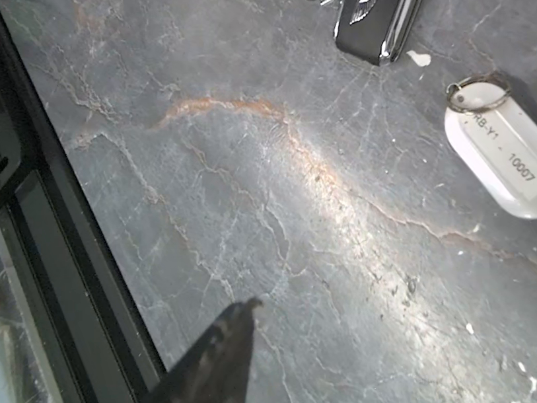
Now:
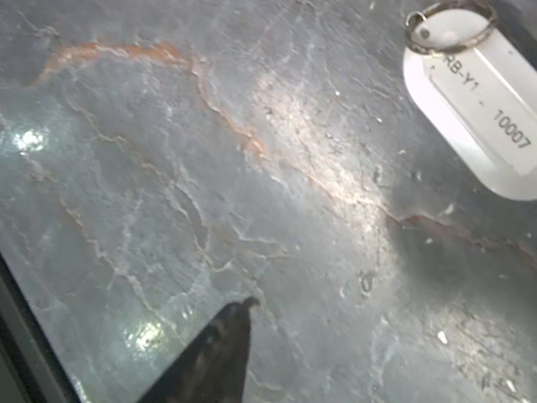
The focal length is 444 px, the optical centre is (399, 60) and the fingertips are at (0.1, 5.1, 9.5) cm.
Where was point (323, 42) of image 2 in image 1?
[384, 102]
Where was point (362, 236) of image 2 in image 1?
[409, 249]
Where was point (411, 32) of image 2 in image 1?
[450, 97]
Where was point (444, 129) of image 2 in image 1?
[474, 167]
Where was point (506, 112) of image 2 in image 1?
[517, 155]
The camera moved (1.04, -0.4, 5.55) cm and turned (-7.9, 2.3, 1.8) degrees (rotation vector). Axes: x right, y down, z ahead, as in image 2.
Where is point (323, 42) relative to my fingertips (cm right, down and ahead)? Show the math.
Match in image 1: (384, 102)
Lens distortion: small
With the camera's turn undone = (384, 102) rotated by (7.9, -2.3, -1.8) degrees = (367, 41)
Disparity in x = 367 - 323 = 44 px
Pixels from centre = 367 - 399 = -32 px
Depth = (focal length * move right - pixels from centre * move ahead) / disparity = (444 * 1.04 - (-32) * 5.55) / 44 = (461.76 - (-177.6)) / 44 = 639.36 / 44 = 14.5 cm
Right of the camera = (x - centre x) * depth / focal length = (323 - 399) * 14.5 / 444 = -2.5 cm
Down from the camera = (y - centre y) * depth / focal length = (42 - 60) * 14.5 / 444 = -0.6 cm
Offset = (right, down, depth) - fingertips = (-2.5, -0.6, 14.5) - (0.1, 5.1, 9.5) = (-2.6, -5.7, 5.0) cm
If I closed now, would that point be between the fingertips? no
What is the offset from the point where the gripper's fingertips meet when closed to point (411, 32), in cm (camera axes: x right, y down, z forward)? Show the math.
Match in image 1: (450, 97)
Lens distortion: small
With the camera's turn undone = (450, 97) rotated by (7.9, -2.3, -1.8) degrees = (432, 34)
Disparity in x = 432 - 411 = 21 px
Pixels from centre = 432 - 399 = 33 px
Depth = (focal length * move right - pixels from centre * move ahead) / disparity = (444 * 1.04 - 33 * 5.55) / 21 = (461.76 - 183.15) / 21 = 278.61 / 21 = 13.3 cm
Right of the camera = (x - centre x) * depth / focal length = (411 - 399) * 13.3 / 444 = 0.4 cm
Down from the camera = (y - centre y) * depth / focal length = (32 - 60) * 13.3 / 444 = -0.8 cm
Offset = (right, down, depth) - fingertips = (0.4, -0.8, 13.3) - (0.1, 5.1, 9.5) = (0.3, -5.9, 3.8) cm
If I closed now, would that point be between the fingertips? no
